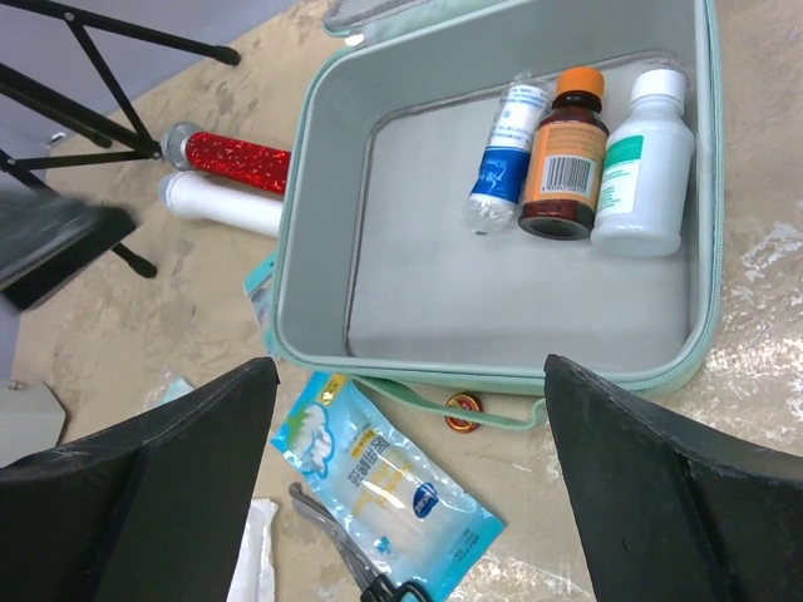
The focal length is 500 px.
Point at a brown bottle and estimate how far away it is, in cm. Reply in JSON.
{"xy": [558, 201], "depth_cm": 27.8}
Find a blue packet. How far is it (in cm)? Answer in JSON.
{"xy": [419, 527], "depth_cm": 31.9}
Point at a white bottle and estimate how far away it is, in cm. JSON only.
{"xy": [650, 149], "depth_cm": 25.6}
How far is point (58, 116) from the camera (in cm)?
49.2
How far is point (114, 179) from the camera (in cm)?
63.3
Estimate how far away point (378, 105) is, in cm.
38.9
